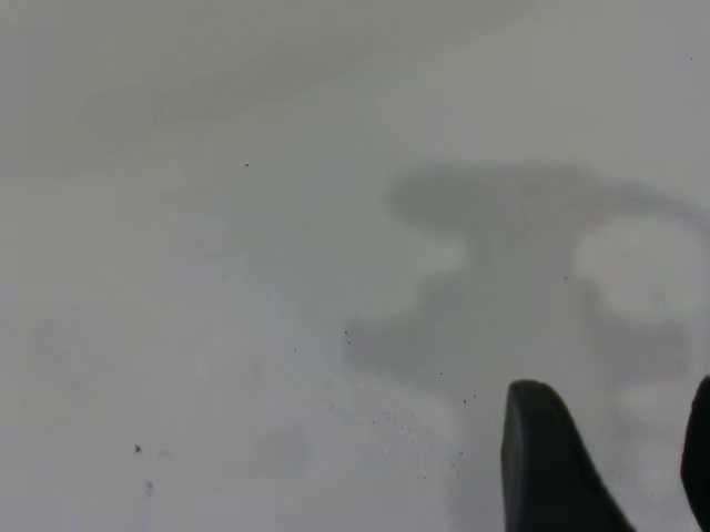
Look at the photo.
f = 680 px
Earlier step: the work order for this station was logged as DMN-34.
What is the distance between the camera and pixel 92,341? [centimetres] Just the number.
37.2
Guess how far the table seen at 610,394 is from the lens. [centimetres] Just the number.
32.4
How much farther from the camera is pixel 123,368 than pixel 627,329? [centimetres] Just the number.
5.0
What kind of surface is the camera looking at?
It is a plain, whitish-grey surface that looks like a tabletop, with some dark specks on it.
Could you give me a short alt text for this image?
Black gripper fingertips over a pale, speckled surface with soft shadows.
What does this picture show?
It shows a mostly bare, light-coloured surface scattered with small dark specks, with a blurry grey shadow and two dark gripper tips at the lower right.
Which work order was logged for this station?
DMN-34
